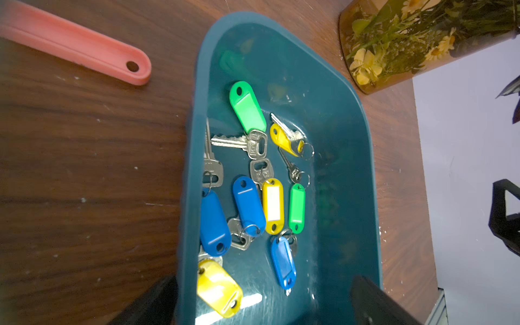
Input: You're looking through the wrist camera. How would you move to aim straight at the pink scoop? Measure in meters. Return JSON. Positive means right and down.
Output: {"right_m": -0.101, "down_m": -0.104}
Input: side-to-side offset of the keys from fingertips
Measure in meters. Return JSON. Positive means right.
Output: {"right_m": -0.006}
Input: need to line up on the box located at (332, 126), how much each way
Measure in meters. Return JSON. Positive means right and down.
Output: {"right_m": 0.074, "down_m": -0.045}
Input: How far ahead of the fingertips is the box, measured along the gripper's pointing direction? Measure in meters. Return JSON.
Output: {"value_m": 0.127}
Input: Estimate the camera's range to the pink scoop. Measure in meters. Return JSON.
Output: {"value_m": 0.100}
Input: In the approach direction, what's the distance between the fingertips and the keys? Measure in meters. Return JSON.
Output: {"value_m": 0.067}
